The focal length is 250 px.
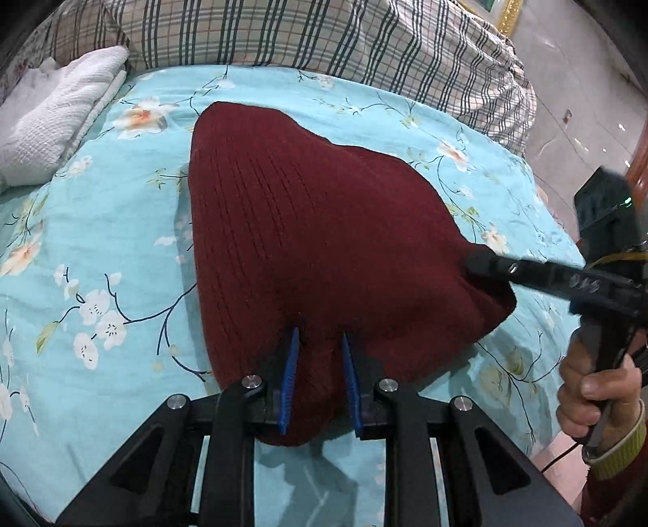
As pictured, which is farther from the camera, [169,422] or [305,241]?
[305,241]

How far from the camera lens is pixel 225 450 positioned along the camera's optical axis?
4.8 cm

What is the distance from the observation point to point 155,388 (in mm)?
108

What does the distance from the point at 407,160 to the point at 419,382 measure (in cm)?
36.7

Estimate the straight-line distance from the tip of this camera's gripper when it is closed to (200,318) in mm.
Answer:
75

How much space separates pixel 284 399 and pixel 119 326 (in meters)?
0.125

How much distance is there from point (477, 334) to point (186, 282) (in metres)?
0.209

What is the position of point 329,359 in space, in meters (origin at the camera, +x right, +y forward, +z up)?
(0.004, 0.108, -0.038)

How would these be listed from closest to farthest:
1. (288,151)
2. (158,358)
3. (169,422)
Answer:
(169,422) → (158,358) → (288,151)

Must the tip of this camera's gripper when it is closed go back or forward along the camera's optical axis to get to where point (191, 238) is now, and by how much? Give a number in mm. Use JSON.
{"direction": "forward", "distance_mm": 42}

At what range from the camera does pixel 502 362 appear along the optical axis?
18.9 cm

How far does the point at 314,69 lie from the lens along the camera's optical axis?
0.382 meters

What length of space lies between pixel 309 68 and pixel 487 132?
1.905ft

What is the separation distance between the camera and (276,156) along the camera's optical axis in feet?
0.472

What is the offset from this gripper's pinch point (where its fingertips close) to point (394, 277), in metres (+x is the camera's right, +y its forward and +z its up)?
(0.041, 0.001, 0.033)

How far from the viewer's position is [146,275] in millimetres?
145

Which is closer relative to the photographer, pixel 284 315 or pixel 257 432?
pixel 257 432

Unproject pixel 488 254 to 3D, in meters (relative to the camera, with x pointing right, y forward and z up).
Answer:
(0.136, 0.170, 0.016)

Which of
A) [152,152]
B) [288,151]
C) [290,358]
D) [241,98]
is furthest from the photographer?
[241,98]

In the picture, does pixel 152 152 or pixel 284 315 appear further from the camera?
pixel 152 152

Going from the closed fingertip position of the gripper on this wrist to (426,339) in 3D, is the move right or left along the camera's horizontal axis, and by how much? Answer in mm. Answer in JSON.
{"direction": "right", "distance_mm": 62}

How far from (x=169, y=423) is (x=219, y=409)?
0.017m

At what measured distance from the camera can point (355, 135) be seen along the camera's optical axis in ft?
1.153

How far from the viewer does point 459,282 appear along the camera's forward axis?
0.161 m

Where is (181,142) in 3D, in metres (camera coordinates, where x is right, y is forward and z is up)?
(-0.162, 0.233, 0.155)

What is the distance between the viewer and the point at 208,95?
0.291 m

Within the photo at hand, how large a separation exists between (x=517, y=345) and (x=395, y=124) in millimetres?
432
